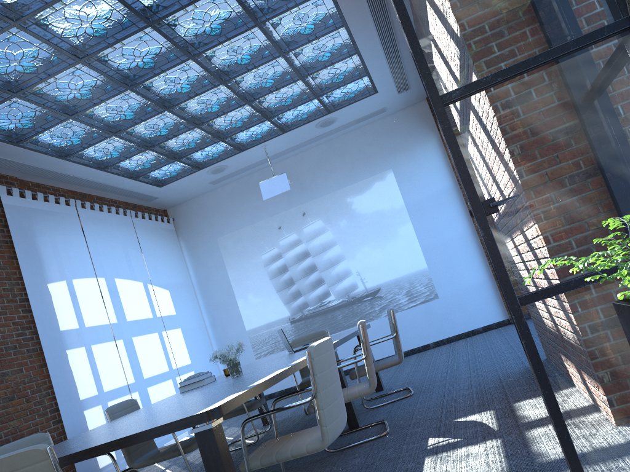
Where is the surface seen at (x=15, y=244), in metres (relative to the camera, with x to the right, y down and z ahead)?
(-3.52, -0.16, 6.41)

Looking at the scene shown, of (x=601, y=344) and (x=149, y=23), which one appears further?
(x=149, y=23)

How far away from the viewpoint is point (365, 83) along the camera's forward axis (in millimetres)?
7777

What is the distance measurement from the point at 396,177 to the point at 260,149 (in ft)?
7.76

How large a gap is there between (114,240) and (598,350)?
7575mm

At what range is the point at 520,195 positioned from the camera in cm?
207

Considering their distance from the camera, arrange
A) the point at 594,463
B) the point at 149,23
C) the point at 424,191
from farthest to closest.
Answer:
1. the point at 424,191
2. the point at 149,23
3. the point at 594,463

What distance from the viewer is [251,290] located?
997cm

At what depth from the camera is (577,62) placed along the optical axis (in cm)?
203

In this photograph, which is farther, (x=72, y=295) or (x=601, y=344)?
(x=72, y=295)

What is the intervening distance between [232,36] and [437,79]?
3882 mm

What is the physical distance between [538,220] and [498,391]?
9.54 feet

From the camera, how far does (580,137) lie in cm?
202

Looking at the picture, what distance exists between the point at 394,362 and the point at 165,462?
3.26 meters

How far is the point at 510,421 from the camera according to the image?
3606 mm

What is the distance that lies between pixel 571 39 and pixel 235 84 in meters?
5.02

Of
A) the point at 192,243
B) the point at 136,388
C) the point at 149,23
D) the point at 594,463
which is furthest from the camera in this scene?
the point at 192,243

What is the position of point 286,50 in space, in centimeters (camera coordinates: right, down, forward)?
(-32, -233, 612)

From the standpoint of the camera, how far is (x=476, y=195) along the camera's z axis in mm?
2072

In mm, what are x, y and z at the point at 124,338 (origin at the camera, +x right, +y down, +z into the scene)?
(-2697, 1143, 7721)

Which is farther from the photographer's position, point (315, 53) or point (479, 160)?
point (315, 53)

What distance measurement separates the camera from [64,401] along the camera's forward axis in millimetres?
6260

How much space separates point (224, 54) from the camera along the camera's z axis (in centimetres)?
577
